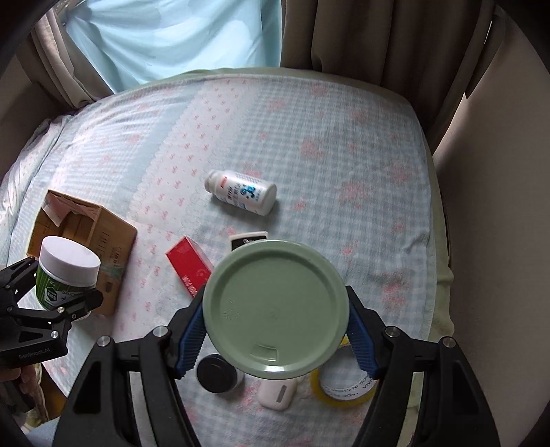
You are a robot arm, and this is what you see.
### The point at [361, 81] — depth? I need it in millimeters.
484 mm

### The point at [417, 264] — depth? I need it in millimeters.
278 mm

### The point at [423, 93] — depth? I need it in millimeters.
412 mm

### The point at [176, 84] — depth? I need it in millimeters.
526 mm

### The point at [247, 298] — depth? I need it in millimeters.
97 mm

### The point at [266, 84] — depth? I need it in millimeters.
470 mm

